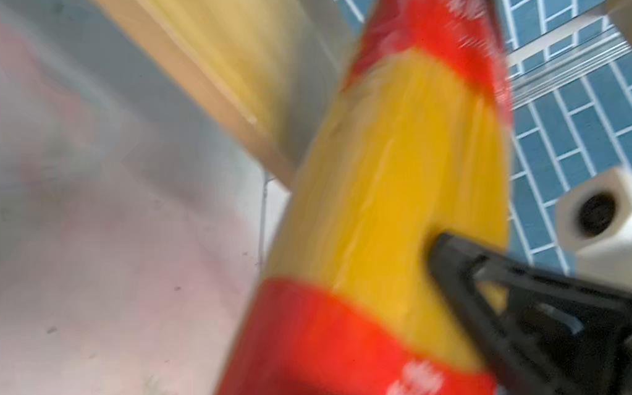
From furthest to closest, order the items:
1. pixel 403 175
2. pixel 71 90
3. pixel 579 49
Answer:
pixel 579 49, pixel 71 90, pixel 403 175

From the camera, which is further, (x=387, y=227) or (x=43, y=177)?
(x=43, y=177)

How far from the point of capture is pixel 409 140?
135 mm

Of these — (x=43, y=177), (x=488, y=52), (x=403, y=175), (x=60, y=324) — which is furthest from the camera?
(x=43, y=177)

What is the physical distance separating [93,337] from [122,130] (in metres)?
0.14

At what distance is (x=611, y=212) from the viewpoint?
17.3cm

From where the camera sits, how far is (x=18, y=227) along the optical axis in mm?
222

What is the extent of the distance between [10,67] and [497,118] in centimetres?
27.4

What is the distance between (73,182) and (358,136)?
0.21 metres

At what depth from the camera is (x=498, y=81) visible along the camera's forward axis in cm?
18.0

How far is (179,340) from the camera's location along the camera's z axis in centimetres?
28.3

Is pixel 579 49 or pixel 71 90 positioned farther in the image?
pixel 579 49

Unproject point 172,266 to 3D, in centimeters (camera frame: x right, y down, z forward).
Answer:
(-10.8, 4.9, 30.4)

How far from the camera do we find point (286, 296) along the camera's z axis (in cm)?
9.8

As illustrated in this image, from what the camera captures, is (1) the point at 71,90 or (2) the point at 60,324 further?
(1) the point at 71,90

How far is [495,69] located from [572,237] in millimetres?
76

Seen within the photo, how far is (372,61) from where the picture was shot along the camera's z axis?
0.15m

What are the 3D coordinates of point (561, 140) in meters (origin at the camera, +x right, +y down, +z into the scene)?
(0.399, -0.083, 0.700)

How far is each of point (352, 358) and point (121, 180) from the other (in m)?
0.25

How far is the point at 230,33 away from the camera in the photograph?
0.15m

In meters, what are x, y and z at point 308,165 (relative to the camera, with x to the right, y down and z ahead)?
(-0.003, -0.008, 0.130)

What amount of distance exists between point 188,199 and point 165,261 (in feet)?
0.20

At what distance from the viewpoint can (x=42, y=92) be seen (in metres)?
0.27
